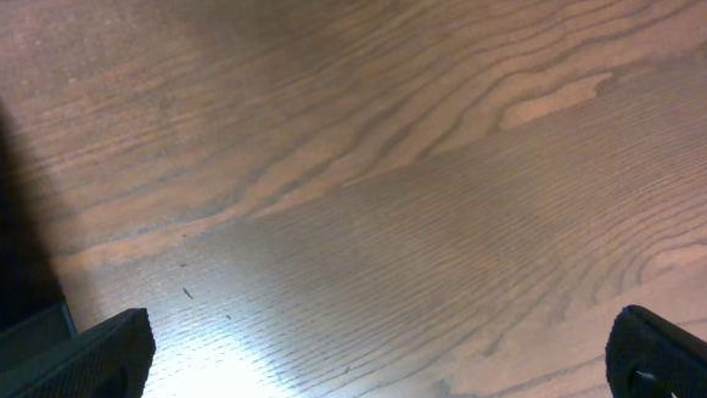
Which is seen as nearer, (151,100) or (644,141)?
(151,100)

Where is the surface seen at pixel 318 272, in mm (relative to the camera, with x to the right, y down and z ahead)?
(-28, 57, 309)

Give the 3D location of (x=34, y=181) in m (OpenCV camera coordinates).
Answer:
(-0.222, -0.012, 0.263)

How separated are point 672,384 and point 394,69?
28.4 cm

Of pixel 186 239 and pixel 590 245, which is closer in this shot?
pixel 186 239

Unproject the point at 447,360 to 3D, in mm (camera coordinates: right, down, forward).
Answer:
(79, 137, 336)

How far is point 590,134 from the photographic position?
0.363 meters

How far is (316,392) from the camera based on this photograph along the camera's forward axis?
31.1 cm

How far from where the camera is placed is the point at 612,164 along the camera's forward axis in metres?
0.369

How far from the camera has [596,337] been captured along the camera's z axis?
1.211ft

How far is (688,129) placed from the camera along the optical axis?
1.270ft

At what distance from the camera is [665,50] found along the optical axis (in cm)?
37.9

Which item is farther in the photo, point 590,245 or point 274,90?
point 590,245

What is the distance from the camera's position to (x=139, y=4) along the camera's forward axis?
275mm

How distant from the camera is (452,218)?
334 millimetres

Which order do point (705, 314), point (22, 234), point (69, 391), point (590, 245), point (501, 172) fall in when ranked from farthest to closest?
point (705, 314), point (590, 245), point (501, 172), point (22, 234), point (69, 391)

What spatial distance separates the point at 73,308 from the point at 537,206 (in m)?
0.376

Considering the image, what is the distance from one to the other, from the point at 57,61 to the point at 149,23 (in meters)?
0.067

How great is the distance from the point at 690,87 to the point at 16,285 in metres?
0.593

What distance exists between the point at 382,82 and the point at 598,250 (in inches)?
9.82

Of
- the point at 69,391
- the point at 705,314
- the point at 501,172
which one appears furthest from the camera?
the point at 705,314

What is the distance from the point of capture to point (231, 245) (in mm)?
294

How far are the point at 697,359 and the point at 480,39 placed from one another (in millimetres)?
317
